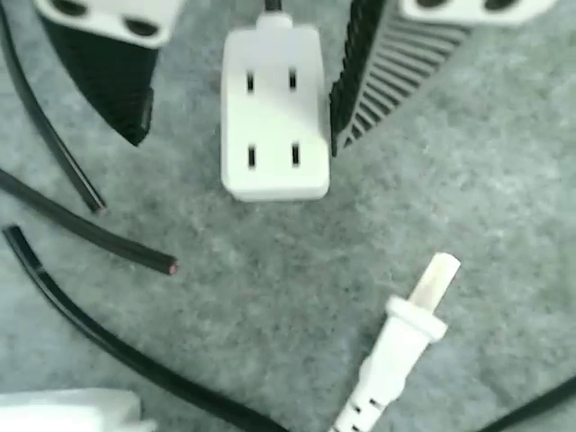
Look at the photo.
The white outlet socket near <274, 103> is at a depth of 4.1 inches.
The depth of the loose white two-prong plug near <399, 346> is 3.6 inches.
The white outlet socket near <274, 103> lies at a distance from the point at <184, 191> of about 1.5 inches.
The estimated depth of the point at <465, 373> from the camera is 4.0 inches.
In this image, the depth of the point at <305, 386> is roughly 4.1 inches.
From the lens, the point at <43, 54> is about 5.4 inches away.
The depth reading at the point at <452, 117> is 4.7 inches.
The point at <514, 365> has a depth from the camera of 4.0 inches.
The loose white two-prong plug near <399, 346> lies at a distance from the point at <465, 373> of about 0.9 inches.
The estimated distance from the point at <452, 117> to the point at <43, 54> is 5.3 inches.
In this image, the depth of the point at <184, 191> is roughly 4.8 inches.
